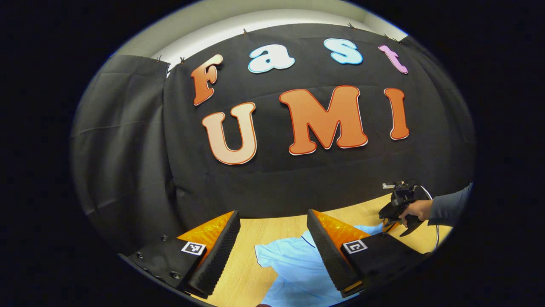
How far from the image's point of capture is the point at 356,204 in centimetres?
57.8

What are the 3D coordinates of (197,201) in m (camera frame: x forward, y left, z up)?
(0.719, 0.463, -0.323)

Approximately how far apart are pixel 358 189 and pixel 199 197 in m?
0.900

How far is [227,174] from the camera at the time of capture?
0.678 meters

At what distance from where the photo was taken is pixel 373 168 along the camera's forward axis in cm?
50.4

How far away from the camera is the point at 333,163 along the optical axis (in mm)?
565

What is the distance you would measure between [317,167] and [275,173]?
197mm

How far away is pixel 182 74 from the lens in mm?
630

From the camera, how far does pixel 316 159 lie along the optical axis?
572 millimetres

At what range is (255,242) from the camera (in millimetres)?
501

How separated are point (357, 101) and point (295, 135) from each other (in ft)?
1.112

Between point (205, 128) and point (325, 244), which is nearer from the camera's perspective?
point (325, 244)

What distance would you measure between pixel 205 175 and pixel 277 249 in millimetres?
576

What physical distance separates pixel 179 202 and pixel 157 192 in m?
0.192

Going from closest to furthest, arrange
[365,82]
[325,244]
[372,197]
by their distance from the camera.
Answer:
[325,244]
[365,82]
[372,197]

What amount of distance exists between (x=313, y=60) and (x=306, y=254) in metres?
0.938

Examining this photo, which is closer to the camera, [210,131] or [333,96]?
[333,96]

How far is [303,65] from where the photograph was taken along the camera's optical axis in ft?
1.603

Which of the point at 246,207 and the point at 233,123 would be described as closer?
the point at 233,123

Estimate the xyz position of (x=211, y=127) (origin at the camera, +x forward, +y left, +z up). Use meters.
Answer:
(0.634, 0.303, 0.168)

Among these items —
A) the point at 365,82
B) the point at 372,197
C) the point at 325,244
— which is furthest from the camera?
the point at 372,197

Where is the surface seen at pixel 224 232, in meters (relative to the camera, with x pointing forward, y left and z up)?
(0.097, 0.041, -0.075)

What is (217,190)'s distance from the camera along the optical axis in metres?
0.713
